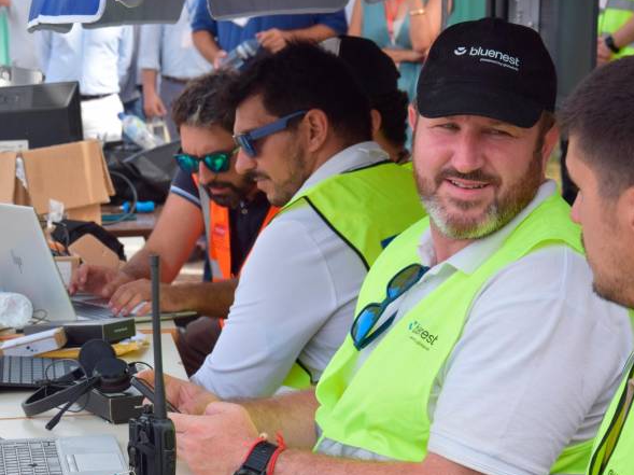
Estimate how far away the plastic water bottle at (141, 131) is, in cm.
624.6
